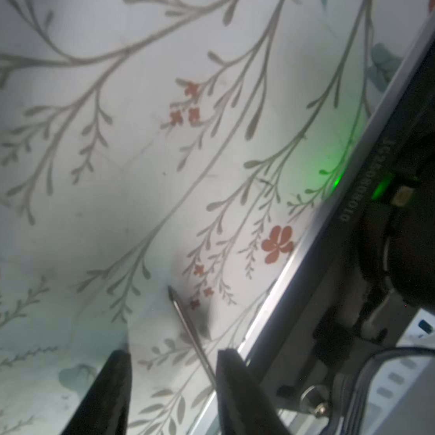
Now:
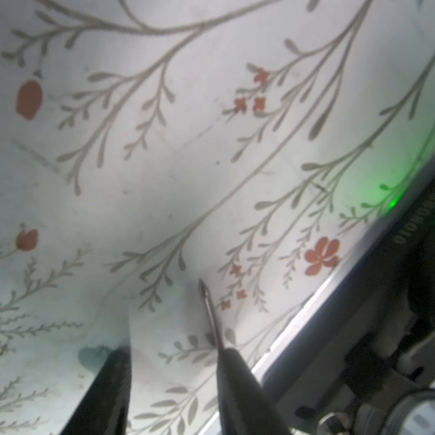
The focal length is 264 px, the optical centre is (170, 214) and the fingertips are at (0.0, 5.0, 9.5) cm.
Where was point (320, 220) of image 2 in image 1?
[270, 211]
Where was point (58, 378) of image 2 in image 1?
[42, 404]
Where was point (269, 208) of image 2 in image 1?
[220, 207]
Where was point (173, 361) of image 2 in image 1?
[154, 366]
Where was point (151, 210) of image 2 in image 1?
[108, 227]
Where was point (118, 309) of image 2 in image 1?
[91, 326]
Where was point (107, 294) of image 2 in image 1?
[78, 313]
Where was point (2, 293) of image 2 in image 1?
out of view
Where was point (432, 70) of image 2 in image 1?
[347, 62]
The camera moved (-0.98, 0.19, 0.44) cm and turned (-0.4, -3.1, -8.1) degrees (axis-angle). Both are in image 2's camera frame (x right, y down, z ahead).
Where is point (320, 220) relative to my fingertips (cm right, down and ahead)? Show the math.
Same point in image 1: (270, 211)
Lens distortion: small
Without the rotation = (270, 211) rotated by (0.4, 3.1, 8.1) degrees = (286, 225)
Disparity in x = 286 - 320 = -34 px
Pixels from centre = 286 - 170 = 116 px
Depth = (focal length * move right - pixels from centre * move ahead) / disparity = (264 * (-0.98) - 116 * 0.44) / (-34) = (-258.72 - 51.04) / (-34) = -309.76 / (-34) = 9.1 cm
Right of the camera = (x - centre x) * depth / focal length = (320 - 170) * 9.1 / 264 = 5.2 cm
Down from the camera = (y - centre y) * depth / focal length = (220 - 214) * 9.1 / 264 = 0.2 cm
Offset = (right, down, depth) - fingertips = (5.2, 0.2, 9.1) - (0.0, 5.0, 9.5) = (5.2, -4.8, -0.4) cm
Between the fingers? no
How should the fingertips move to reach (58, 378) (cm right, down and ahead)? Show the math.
Same point in image 1: (42, 404)
Lens distortion: small
Without the rotation = (42, 404) rotated by (0.4, 3.1, 8.1) degrees = (35, 378)
Disparity in x = 35 - 58 = -23 px
Pixels from centre = 35 - 170 = -135 px
Depth = (focal length * move right - pixels from centre * move ahead) / disparity = (264 * (-0.98) - (-135) * 0.44) / (-23) = (-258.72 - (-59.4)) / (-23) = -199.32 / (-23) = 8.7 cm
Right of the camera: about -3.7 cm
Down from the camera: about 5.1 cm
Offset = (right, down, depth) - fingertips = (-3.7, 5.1, 8.7) - (0.0, 5.0, 9.5) = (-3.7, 0.1, -0.8) cm
Between the fingers? maybe
